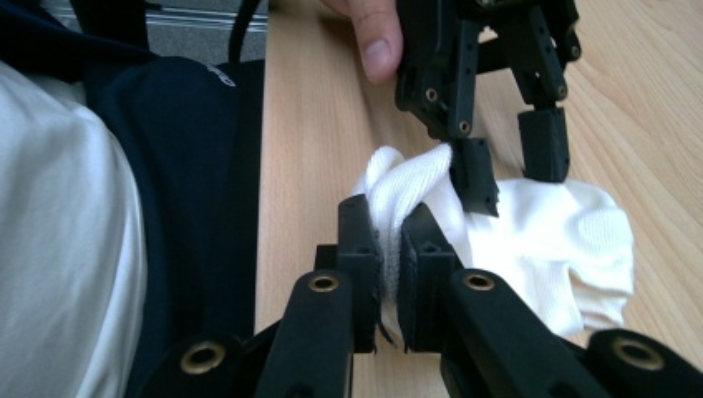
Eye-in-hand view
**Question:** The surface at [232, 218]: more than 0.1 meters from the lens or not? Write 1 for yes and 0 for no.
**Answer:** 1

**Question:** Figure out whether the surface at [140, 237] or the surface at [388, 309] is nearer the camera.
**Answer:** the surface at [388, 309]

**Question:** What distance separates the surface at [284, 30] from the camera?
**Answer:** about 0.244 meters

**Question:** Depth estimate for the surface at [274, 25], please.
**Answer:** about 0.245 meters

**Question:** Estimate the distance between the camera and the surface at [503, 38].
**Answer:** about 0.181 meters

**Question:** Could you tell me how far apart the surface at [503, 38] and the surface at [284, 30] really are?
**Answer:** about 0.142 meters

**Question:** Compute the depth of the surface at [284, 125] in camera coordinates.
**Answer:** about 0.203 meters

